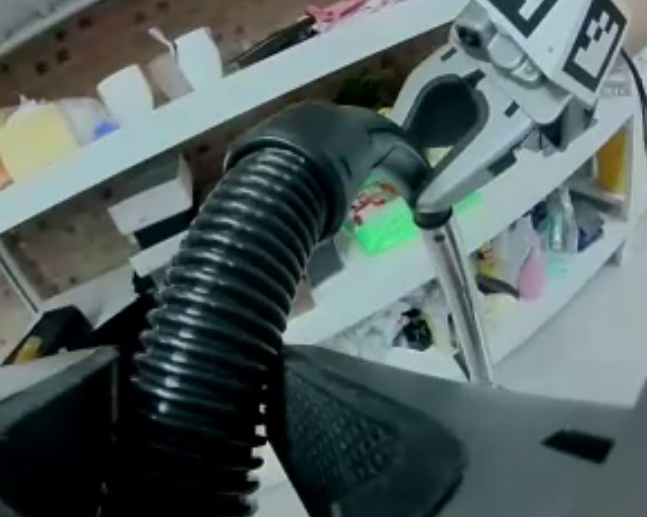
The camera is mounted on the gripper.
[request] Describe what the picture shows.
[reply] A black corrugated hose with a curved fitting and a metal tube is in front of white shelves full of assorted items, with gripper parts at the bottom and black-and-white markers at the top right.
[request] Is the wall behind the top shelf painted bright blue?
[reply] No, it's brownish.
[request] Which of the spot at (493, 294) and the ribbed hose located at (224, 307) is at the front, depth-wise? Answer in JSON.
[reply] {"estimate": "ribbed hose located at (224, 307)"}
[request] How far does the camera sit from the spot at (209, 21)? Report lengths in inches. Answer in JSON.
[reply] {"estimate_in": 32.5}
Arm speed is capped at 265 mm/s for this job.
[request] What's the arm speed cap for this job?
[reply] The arm speed cap is 265 mm/s.
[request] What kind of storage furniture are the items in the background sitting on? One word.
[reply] Shelves
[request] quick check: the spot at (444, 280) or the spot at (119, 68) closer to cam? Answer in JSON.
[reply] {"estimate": "spot at (444, 280)"}
